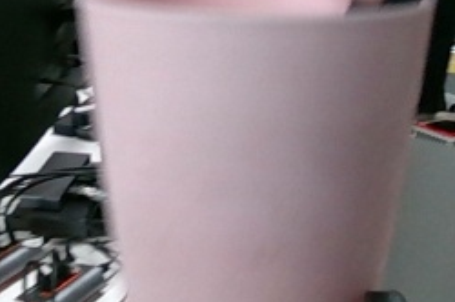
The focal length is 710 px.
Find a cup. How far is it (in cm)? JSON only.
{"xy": [244, 173], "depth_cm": 13.2}
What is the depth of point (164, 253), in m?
0.143
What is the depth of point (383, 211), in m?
0.146
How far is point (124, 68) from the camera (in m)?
0.134
